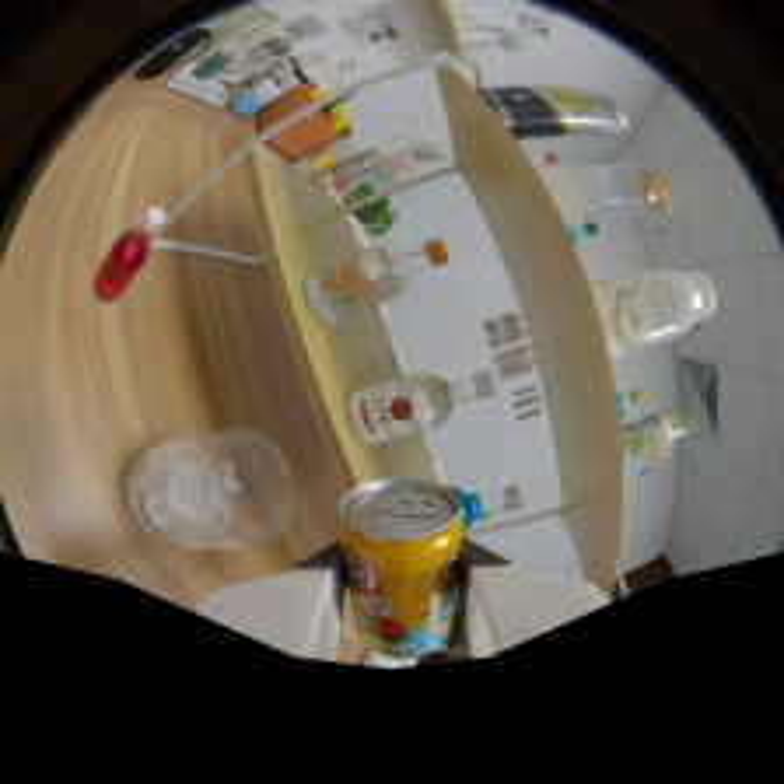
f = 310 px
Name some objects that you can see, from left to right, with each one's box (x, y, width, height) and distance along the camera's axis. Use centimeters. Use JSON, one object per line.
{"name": "clear cup with ice", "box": [126, 427, 168, 123], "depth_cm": 18.2}
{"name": "wooden shelf", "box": [256, 150, 178, 333], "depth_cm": 22.1}
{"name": "clear glass liquor bottle", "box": [304, 238, 144, 88], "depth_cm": 17.9}
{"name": "green plant", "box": [343, 182, 56, 56], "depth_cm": 120.9}
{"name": "wooden shelf", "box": [438, 66, 185, 529], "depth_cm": 17.3}

